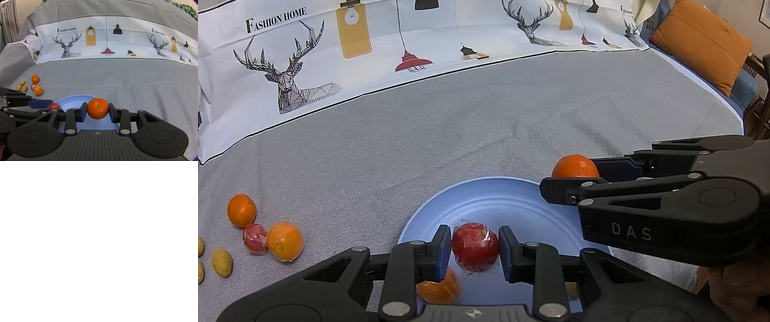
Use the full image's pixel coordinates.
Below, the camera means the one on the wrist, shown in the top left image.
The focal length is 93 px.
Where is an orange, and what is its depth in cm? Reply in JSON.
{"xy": [97, 108], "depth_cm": 12.2}
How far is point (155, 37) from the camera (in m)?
0.485
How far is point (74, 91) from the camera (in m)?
0.319
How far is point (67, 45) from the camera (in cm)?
54.6
